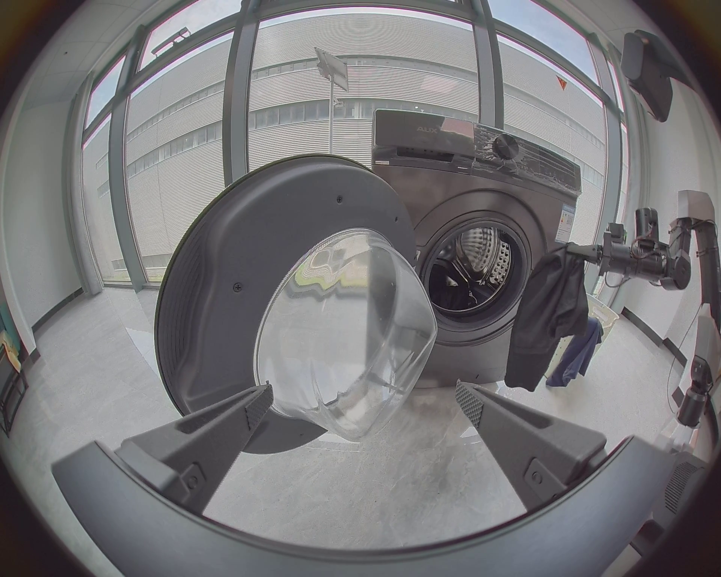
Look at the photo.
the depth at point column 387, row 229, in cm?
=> Looks like 28.2 cm.
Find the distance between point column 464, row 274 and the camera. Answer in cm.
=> Depth: 76.6 cm.
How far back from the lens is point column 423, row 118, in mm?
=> 307 mm or so.
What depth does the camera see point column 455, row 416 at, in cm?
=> 56.5 cm from the camera.
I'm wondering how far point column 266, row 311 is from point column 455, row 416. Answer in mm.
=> My estimate is 722 mm.
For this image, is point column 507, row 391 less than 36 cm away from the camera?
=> No
